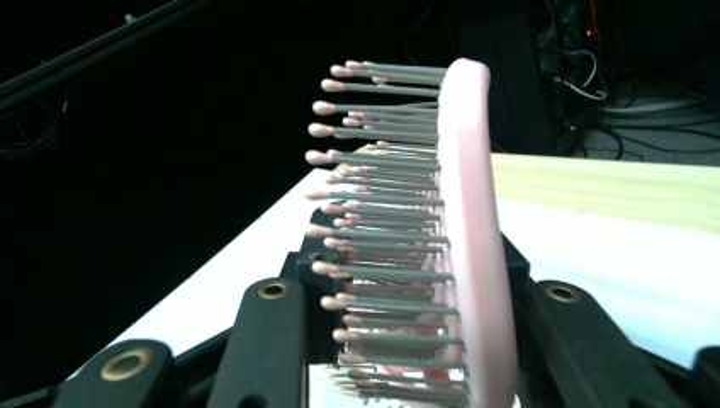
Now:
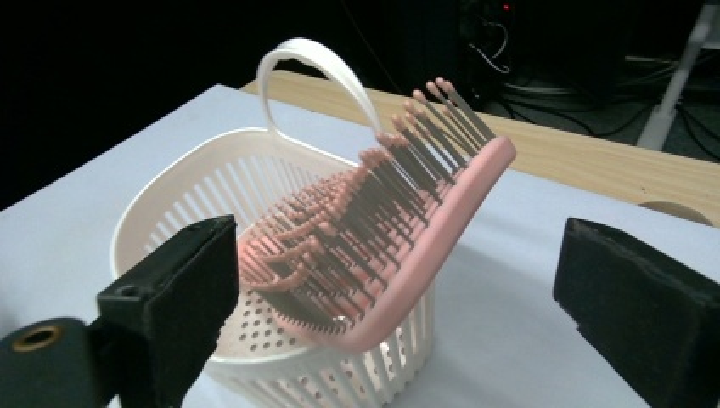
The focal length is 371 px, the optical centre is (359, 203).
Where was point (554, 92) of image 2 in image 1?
[668, 107]
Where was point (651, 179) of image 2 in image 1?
out of view
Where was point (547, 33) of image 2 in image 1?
[645, 47]
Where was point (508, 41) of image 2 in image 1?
[598, 66]
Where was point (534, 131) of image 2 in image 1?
[654, 171]
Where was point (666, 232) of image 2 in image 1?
out of view
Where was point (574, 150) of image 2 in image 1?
[715, 187]
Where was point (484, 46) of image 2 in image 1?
[571, 77]
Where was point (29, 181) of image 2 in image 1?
[171, 267]
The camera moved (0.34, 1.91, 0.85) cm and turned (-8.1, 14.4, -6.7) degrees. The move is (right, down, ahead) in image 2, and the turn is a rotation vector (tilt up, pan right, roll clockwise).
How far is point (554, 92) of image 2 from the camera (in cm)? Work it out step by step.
Match in image 1: (668, 107)
Lens distortion: small
With the camera's turn undone = (668, 107) rotated by (8.1, -14.4, 6.7) degrees = (553, 97)
Shift in y = 97 - 92 = 5 px, too small to triangulate
Estimated depth ~ 159.1 cm
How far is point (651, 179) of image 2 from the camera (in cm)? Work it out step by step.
Match in image 1: out of view, so can't triangulate
Estimated depth ~ 29.7 cm
